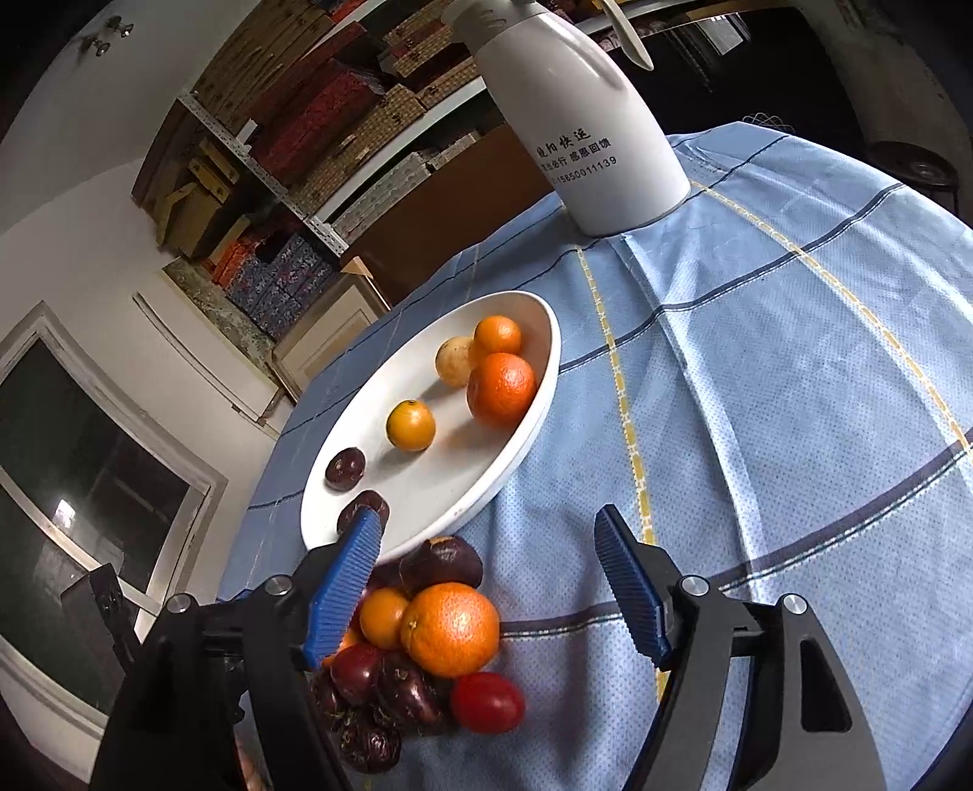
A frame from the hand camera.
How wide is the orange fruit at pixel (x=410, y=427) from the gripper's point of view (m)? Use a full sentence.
A gripper closing on the orange fruit at pixel (x=410, y=427) needs an opening of about 0.035 m.
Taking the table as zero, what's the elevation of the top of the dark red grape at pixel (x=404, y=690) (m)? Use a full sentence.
The top of the dark red grape at pixel (x=404, y=690) is 0.039 m above the table.
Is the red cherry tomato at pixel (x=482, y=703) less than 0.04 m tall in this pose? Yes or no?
yes
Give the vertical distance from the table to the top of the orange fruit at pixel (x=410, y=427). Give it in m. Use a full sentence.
The top of the orange fruit at pixel (x=410, y=427) is 0.041 m above the table.
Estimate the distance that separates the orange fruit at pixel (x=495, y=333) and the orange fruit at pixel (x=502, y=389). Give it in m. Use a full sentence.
The distance from the orange fruit at pixel (x=495, y=333) to the orange fruit at pixel (x=502, y=389) is 0.078 m.
